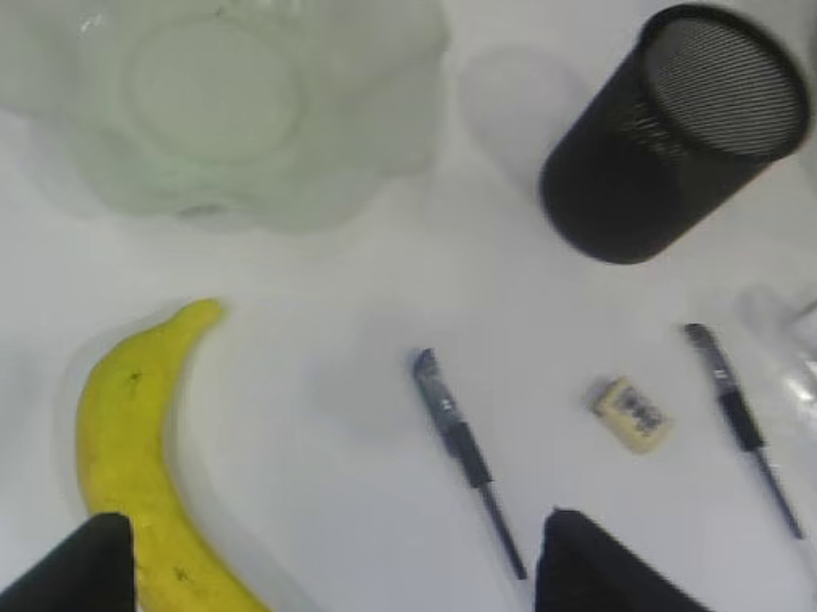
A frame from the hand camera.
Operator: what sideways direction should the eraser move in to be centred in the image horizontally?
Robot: left
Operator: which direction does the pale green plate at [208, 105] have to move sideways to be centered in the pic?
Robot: right
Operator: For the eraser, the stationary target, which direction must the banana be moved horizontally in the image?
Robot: right
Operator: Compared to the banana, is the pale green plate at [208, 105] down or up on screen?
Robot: up
